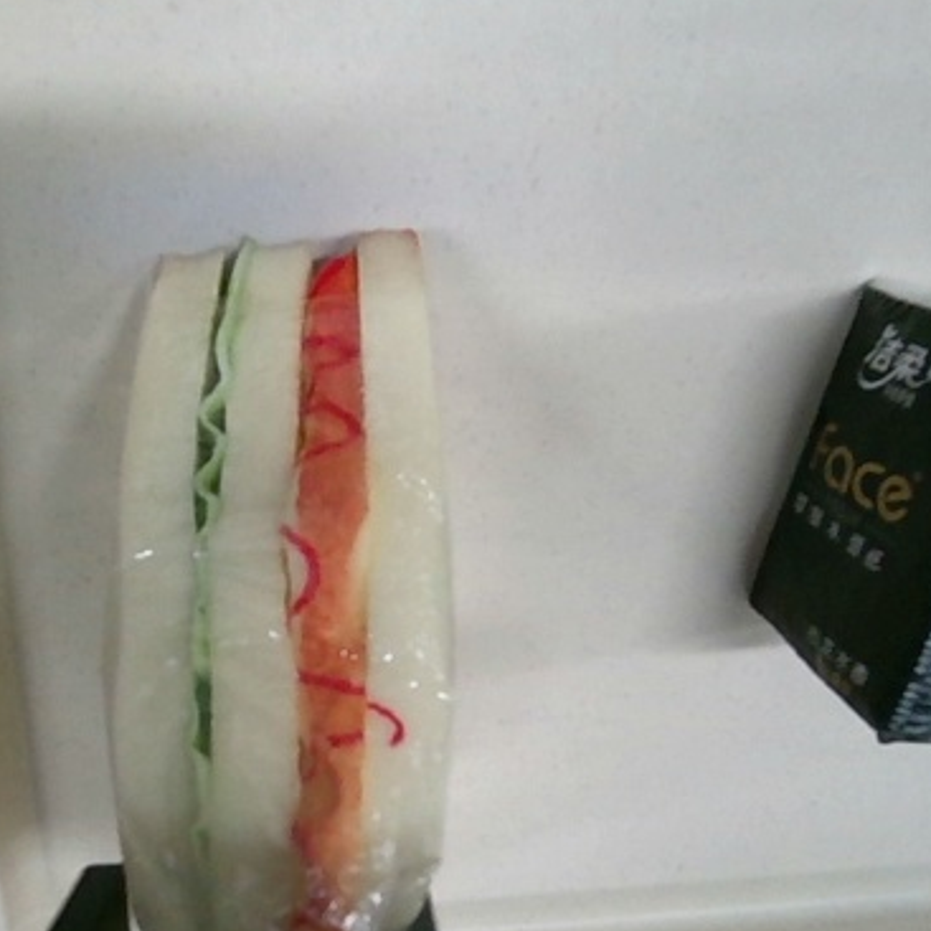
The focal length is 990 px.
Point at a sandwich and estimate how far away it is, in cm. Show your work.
Pixel: (254, 610)
Opposite edges: (112, 686), (447, 686)
Size in pixels = 447 - 112 = 335 px
Physical size ≈ 4.4 cm
Depth = focal length × physical size / size in pixels = 990 × 4.4 / 335 = 13.0 cm
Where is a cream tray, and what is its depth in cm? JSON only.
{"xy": [711, 178], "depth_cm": 18.3}
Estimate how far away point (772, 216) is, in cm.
18.7
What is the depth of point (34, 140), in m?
0.166
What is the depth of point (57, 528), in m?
0.196
